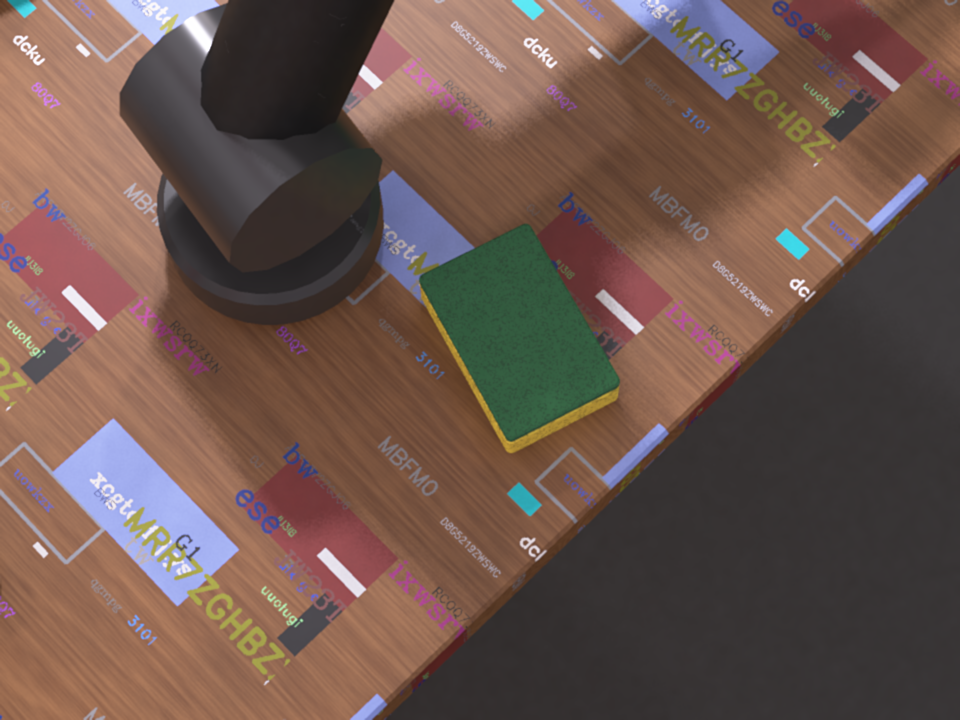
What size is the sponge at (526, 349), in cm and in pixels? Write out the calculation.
True size ≈ 9.3 cm
Edge pixels: (471, 250), (568, 424)
Apparent size = sqrt((568 - 471)^2 + (424 - 250)^2) = 199 px
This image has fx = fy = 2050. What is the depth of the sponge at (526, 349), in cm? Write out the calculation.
Distance from the camera = focal length * true size / apparent size = 2050 * 9.3 / 199 = 95.8 cm
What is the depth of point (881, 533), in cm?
162.2
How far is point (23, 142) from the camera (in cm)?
100.6
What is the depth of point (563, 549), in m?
1.622
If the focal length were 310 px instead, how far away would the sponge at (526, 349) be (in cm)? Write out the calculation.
Distance from the camera = focal length * true size / apparent size = 310 * 9.3 / 199 = 14.5 cm
